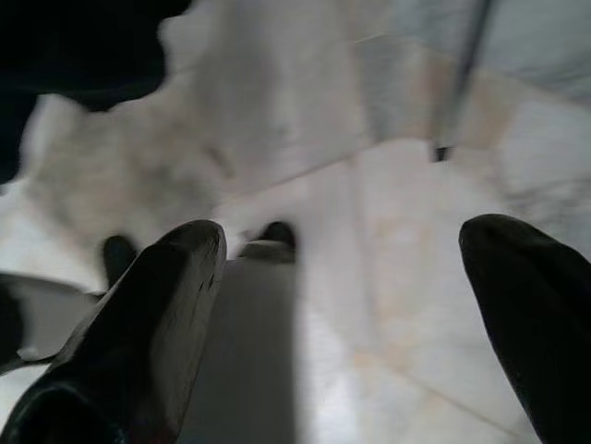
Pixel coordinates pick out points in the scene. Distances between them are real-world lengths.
**How far is pixel (354, 32) away from pixel (381, 36)?**
4.2 cm.

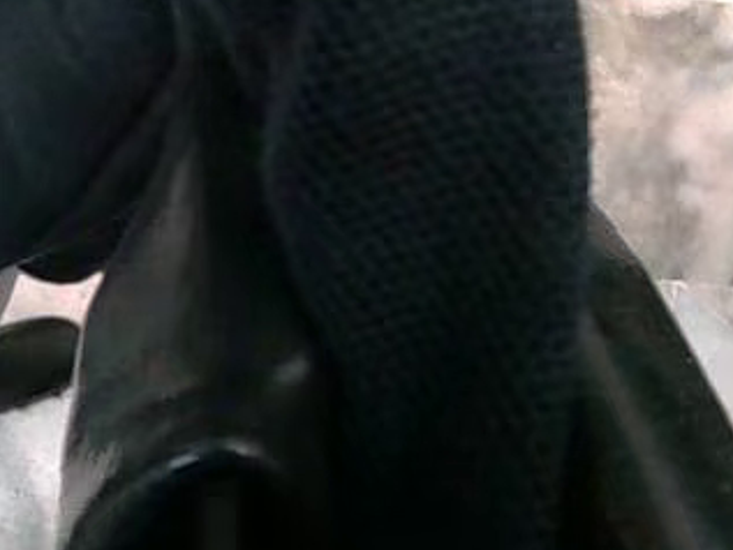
**How far is pixel (697, 91) away from pixel (306, 287)?**
89.5 cm.

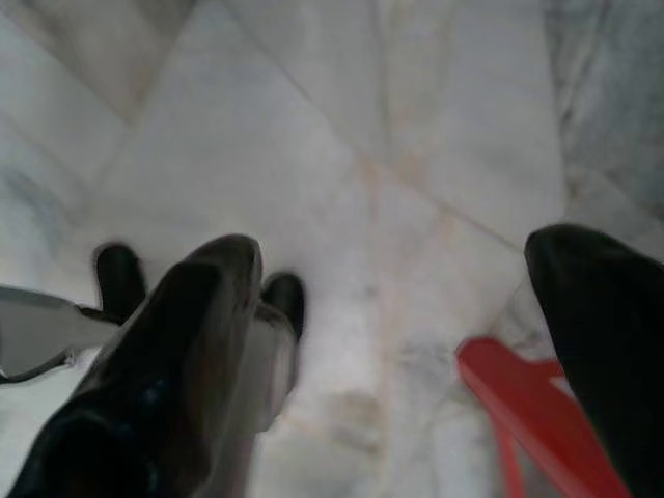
**How far is pixel (476, 156) away from pixel (287, 62)?**
31.5 cm.

